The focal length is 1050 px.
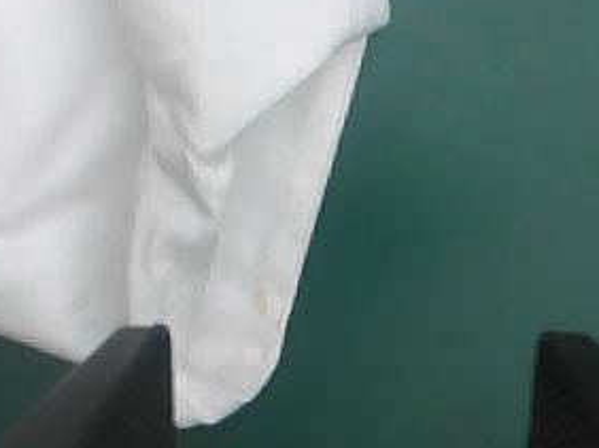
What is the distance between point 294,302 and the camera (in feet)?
0.847

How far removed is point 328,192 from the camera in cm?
25.5

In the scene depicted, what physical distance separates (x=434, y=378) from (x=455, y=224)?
38 mm

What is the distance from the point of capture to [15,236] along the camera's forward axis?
25.3 centimetres

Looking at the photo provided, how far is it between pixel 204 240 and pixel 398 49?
2.57 inches

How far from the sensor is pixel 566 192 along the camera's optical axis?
0.255 metres

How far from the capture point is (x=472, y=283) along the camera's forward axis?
0.847ft

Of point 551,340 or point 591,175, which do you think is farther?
point 591,175

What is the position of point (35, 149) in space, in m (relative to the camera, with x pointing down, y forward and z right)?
(-0.018, 0.250, -0.062)

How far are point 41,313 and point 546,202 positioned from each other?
12.5 cm

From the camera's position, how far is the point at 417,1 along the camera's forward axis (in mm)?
249

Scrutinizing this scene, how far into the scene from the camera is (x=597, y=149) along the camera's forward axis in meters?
0.254

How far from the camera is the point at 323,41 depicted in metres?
0.246

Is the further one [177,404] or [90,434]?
[177,404]

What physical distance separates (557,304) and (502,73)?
2.31 inches

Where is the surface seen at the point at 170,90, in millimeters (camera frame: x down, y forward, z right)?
(-32, 247, -30)

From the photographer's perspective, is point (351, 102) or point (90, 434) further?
point (351, 102)

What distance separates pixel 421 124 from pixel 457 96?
11mm

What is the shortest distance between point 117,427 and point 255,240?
15.4 cm

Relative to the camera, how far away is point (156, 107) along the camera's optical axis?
0.248m

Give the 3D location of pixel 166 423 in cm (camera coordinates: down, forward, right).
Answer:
(2.2, 11.9, -1.4)
